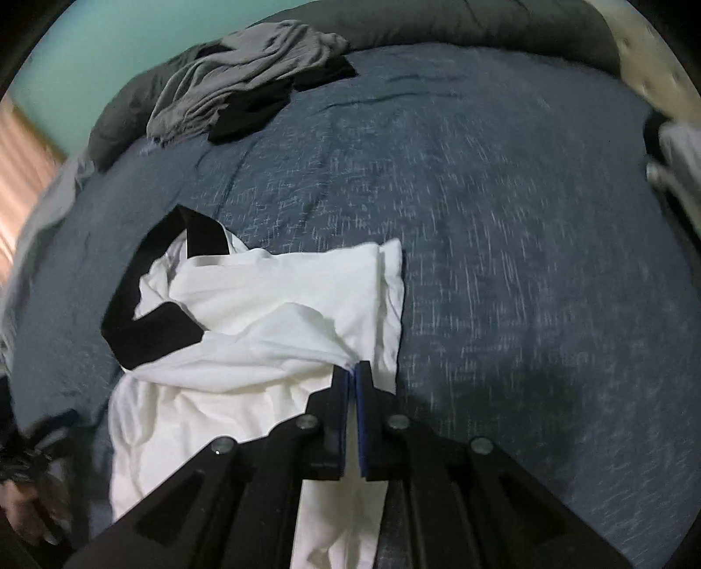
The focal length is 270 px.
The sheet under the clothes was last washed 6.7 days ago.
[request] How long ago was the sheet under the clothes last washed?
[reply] It was last washed 6.7 days ago.
[request] Let me know whether the black collar @ x=149, y=320 is farther from the camera than 0.07 metres.
[reply] yes
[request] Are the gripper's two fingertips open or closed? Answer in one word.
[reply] Closed
[request] Now determine: the spot at x=300, y=156 or the white shirt @ x=272, y=315, which is farther from the camera?
[reply] spot at x=300, y=156
[request] Relative to the camera, is the grey garment @ x=246, y=83 farther off than the spot at x=483, y=430?
[reply] yes
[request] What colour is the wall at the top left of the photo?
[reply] The wall is a pale green.
[request] how far is the spot at x=300, y=156 from the white shirt @ x=272, y=315 in real life
Give it in m. Digits only.
[reply] 0.175
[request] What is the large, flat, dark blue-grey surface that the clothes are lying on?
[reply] A bed with a sheet
